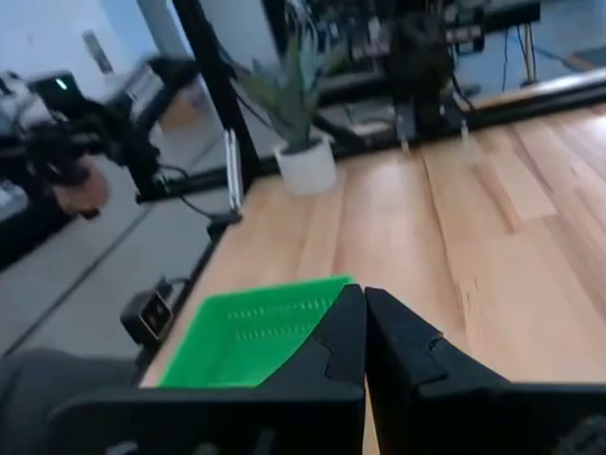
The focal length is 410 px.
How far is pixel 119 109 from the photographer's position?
88.2 cm

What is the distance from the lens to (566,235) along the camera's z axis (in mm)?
428

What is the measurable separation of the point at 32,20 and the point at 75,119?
4.117 m

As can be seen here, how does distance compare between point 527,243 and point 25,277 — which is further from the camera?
point 25,277

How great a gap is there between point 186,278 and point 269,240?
0.130 metres

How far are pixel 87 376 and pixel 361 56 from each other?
2.182ft

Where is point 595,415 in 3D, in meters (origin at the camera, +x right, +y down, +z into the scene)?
(0.026, 0.016, 0.034)

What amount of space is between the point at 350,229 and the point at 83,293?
2121mm

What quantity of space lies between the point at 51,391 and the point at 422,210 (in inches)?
24.76

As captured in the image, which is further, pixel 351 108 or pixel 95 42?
pixel 95 42

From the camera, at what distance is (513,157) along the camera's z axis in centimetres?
60.6

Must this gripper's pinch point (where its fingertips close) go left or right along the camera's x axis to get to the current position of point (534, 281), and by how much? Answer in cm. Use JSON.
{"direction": "right", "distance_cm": 21.2}

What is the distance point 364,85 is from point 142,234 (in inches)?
83.97

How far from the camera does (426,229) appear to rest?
0.517 m

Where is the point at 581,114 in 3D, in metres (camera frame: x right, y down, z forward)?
(0.472, -0.191, 0.660)

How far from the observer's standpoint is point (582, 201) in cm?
47.0

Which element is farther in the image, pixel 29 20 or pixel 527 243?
pixel 29 20

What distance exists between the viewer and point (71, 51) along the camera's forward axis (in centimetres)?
420.3

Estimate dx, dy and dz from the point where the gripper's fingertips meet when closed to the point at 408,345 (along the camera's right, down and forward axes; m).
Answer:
(0.002, 0.001, -0.037)

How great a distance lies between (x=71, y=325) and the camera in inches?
79.30

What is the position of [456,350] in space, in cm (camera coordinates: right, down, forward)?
(2.7, 2.1, 6.9)

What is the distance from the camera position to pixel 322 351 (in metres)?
0.068

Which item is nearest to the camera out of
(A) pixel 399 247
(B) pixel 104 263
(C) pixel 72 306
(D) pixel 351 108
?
(A) pixel 399 247

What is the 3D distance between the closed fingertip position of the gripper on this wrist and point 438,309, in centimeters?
31.8

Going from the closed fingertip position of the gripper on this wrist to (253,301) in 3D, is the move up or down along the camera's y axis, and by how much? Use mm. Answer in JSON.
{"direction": "down", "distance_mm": 54}

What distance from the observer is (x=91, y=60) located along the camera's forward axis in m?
4.324

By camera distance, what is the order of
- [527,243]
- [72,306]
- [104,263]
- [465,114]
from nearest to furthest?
[527,243]
[465,114]
[72,306]
[104,263]
